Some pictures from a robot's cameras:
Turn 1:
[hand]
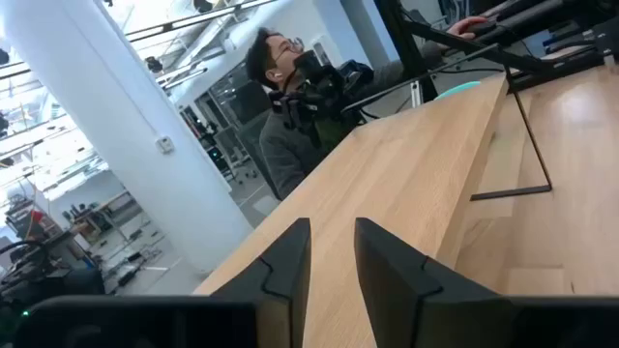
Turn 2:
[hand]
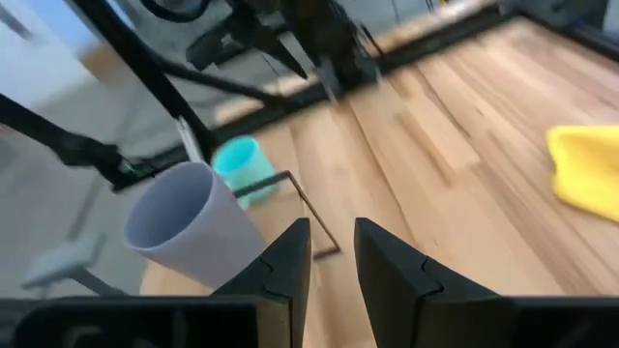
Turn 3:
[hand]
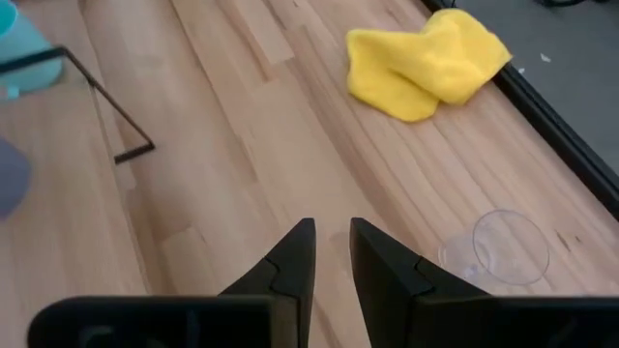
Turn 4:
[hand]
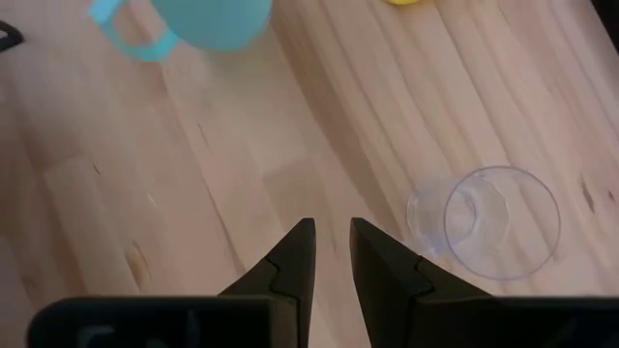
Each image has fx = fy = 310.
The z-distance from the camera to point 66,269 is 0.3 m.
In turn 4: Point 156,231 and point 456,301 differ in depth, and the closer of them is point 456,301.
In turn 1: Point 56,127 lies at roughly 3.7 m from the camera.
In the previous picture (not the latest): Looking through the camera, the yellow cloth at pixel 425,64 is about 0.4 m away.
